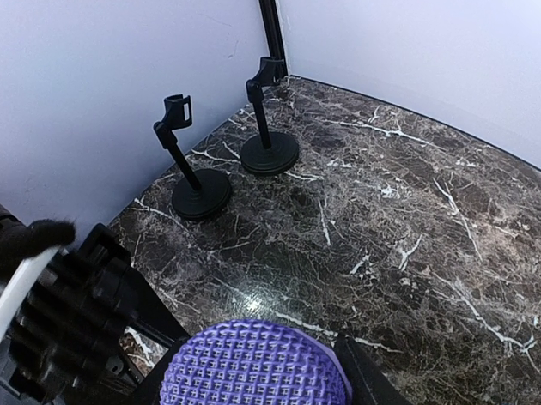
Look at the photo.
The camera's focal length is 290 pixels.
is the camera less than 48in away from the surface at <380, 84>
Yes or no?
Yes
Would you say the surface at <376, 181> is behind the surface at <404, 92>, depth-wise, from the camera's view? Yes or no?
No
From where the camera sits, does the surface at <173, 238> lie nearer than the surface at <247, 67>? Yes or no?
Yes
